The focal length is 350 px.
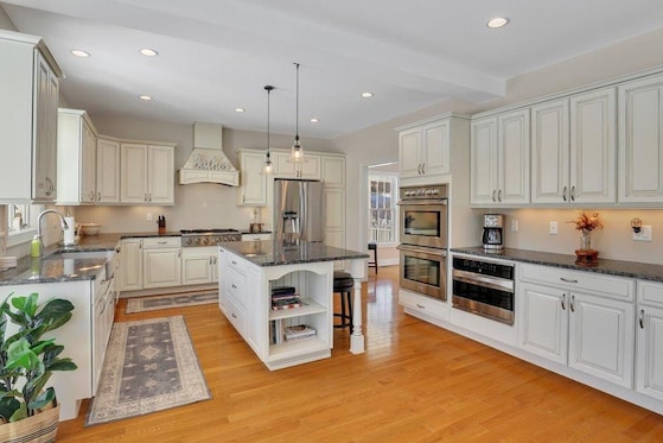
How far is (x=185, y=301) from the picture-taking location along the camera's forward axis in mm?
4943

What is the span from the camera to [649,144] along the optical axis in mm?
2502

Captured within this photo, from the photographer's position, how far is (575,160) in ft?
9.58

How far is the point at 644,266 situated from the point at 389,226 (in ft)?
19.2

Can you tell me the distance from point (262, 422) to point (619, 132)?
3287mm

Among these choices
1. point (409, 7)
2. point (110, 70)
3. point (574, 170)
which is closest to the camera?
point (409, 7)

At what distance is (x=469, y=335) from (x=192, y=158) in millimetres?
4676

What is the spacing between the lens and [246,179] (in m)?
5.94

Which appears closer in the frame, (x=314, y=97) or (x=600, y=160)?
(x=600, y=160)

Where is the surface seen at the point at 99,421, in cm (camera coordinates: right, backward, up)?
(-146, -221, -125)

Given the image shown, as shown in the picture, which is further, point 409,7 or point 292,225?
point 292,225

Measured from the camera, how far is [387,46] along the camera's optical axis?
9.70 ft

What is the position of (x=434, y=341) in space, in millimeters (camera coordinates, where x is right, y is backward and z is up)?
(1038, -3552, -1204)

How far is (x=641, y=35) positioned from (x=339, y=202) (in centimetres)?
466

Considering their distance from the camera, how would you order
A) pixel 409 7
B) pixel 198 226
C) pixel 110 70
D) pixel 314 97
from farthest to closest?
pixel 198 226, pixel 314 97, pixel 110 70, pixel 409 7

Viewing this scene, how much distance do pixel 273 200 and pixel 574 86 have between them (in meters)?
4.45

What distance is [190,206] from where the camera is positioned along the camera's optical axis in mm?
5861

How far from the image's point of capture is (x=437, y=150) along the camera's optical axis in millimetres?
3811

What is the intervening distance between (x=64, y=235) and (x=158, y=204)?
5.53ft

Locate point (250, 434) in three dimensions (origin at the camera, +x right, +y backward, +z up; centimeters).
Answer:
(-48, -211, -127)

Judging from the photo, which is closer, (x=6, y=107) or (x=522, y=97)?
(x=6, y=107)

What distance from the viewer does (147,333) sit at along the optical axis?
3693 millimetres

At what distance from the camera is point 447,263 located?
3724mm
